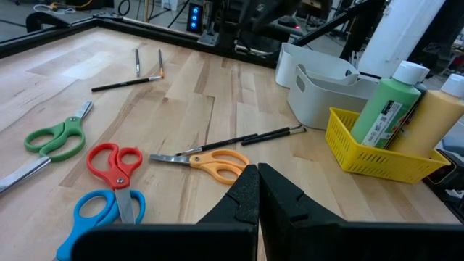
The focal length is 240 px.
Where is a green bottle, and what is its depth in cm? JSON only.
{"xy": [392, 101], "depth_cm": 29.1}
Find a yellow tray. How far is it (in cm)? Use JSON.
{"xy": [373, 162], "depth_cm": 33.1}
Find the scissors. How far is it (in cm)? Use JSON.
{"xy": [204, 162], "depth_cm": 28.7}
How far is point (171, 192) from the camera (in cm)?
24.7
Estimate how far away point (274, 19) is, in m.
0.368
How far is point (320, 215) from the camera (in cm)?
6.1
